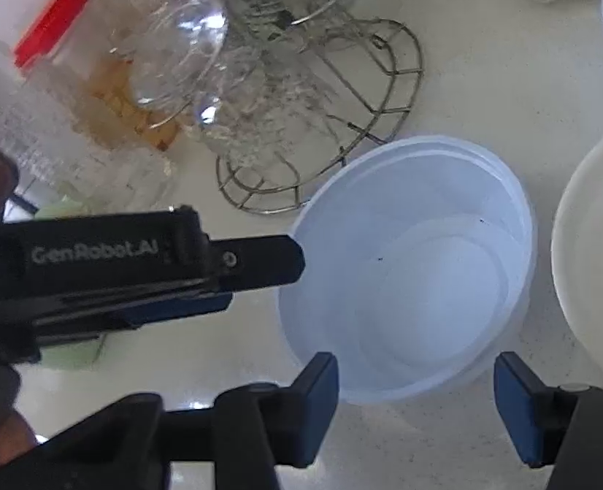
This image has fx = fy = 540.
<question>Which is closer to where the photo was taken from, the surface at (x=466, y=170) or the surface at (x=439, y=22)?</question>
<answer>the surface at (x=466, y=170)</answer>
<question>At what distance from the camera does the surface at (x=60, y=97) appear?</question>
<answer>38.4 cm</answer>
<question>The surface at (x=3, y=201) further away than the surface at (x=444, y=132)?</question>
<answer>yes</answer>
<question>Of the surface at (x=240, y=40) and the surface at (x=67, y=439), which lies nearer to the camera?</question>
<answer>the surface at (x=67, y=439)</answer>
<question>Please compute the straight-line distance between the surface at (x=439, y=22) and the surface at (x=444, y=132).</question>
<answer>10.1 cm</answer>
<question>Kindly provide the distance between the surface at (x=240, y=40) and the surface at (x=60, y=97).</question>
<answer>22.3 cm</answer>
